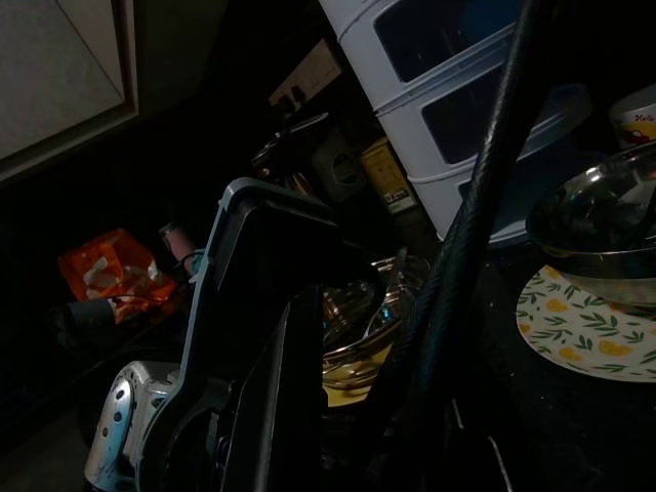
depth check: the leaf-patterned plate at [583, 329] beyond the spot at pixel [391, 71]?
[1] No [2] Yes
[1]
How much distance separates the camera from the spot at pixel [75, 273]?
[1] 125.0 centimetres [2] 89.2 centimetres
[1]
Of the spot at pixel [432, 347] and the spot at pixel [437, 152], is the latter farther from the camera?
[1] No [2] Yes
[2]
Depth reading at the spot at pixel [342, 369]?
[1] 21.7 centimetres [2] 37.2 centimetres
[2]
